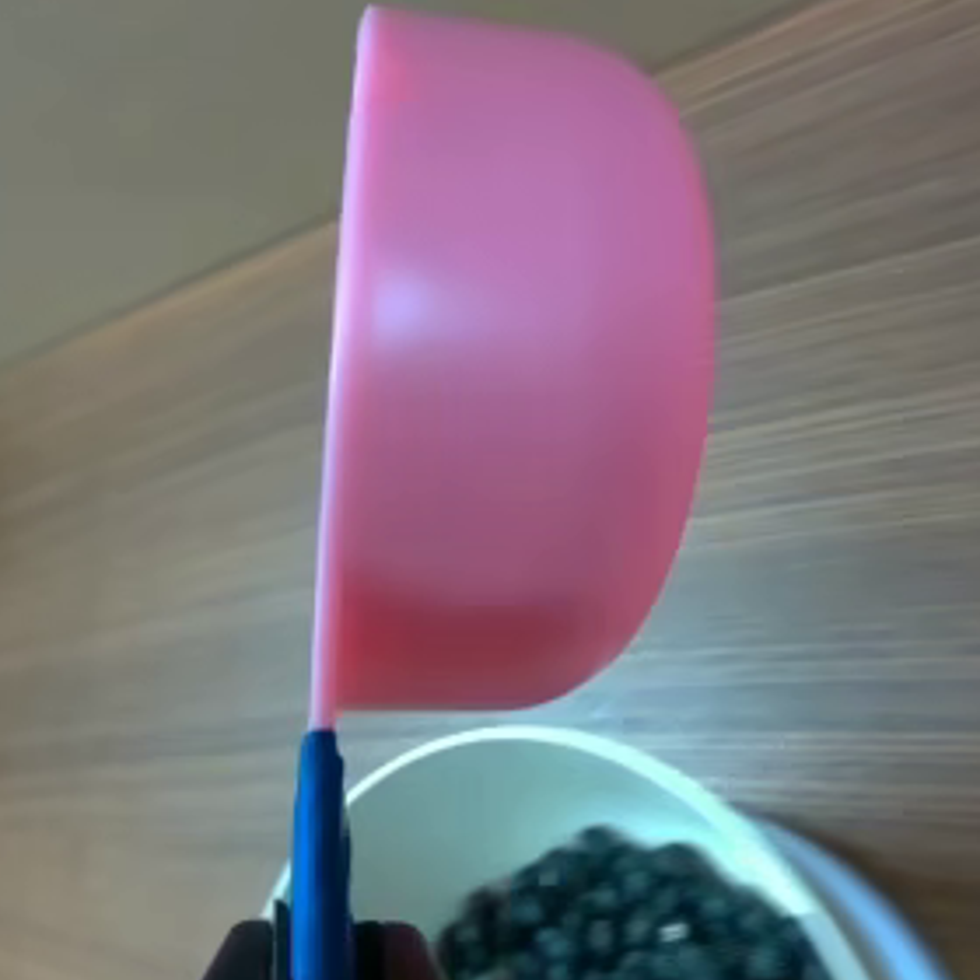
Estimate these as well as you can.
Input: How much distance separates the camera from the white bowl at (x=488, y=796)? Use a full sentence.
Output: Relative to the camera, the white bowl at (x=488, y=796) sits at a depth of 27.8 centimetres.
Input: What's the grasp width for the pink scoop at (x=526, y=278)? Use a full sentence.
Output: A grasp on the pink scoop at (x=526, y=278) requires a jaw opening of about 3.2 centimetres.
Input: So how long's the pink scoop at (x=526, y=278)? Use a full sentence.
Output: Physically, the pink scoop at (x=526, y=278) is about 6.3 centimetres in length.
